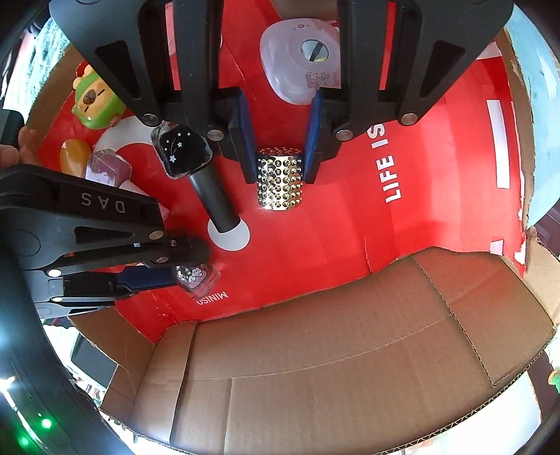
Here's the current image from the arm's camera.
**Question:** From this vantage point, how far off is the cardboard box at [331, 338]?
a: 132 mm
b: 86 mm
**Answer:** a

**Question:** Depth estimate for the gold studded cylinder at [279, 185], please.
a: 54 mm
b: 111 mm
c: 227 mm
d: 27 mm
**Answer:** b

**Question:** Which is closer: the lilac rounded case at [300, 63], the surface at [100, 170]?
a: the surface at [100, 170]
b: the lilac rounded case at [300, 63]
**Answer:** b

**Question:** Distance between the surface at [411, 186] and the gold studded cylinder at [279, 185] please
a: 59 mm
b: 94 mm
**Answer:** b

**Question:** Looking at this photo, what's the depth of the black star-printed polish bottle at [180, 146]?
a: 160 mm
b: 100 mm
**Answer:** b

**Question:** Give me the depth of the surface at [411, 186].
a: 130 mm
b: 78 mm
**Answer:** a

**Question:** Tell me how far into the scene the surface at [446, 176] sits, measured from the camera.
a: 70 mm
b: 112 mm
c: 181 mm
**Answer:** b

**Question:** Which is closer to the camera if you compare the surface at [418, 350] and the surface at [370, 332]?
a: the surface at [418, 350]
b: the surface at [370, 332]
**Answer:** a

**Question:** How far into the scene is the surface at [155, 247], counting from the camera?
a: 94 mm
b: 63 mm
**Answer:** a

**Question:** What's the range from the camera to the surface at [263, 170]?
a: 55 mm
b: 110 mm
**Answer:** b

